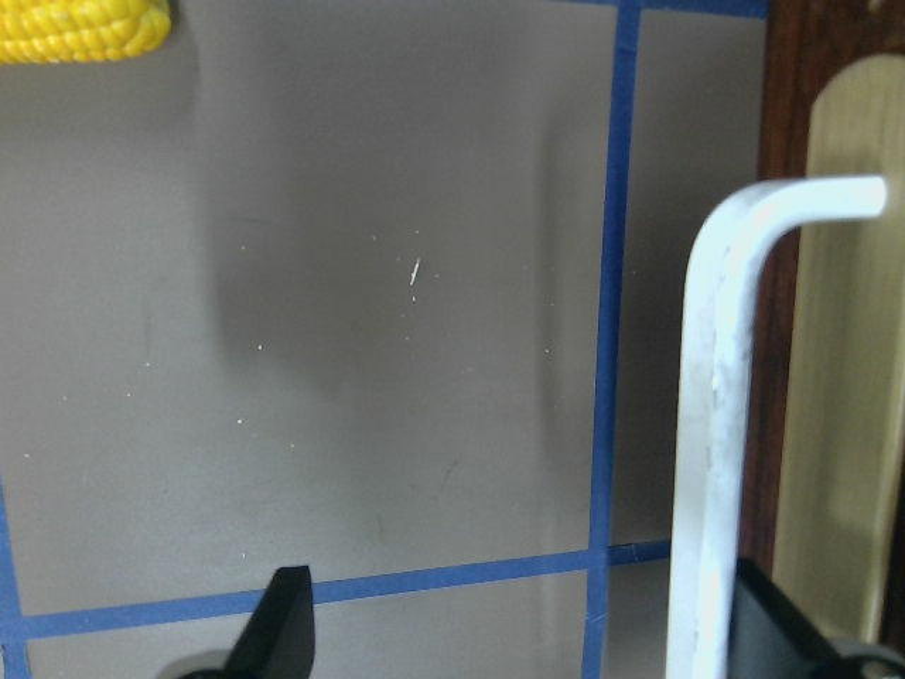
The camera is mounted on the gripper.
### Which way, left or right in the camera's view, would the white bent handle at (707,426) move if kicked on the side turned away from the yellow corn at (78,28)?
left

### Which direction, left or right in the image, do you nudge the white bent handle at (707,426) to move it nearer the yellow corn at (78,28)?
left

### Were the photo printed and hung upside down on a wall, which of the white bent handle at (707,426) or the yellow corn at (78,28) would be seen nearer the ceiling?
the white bent handle

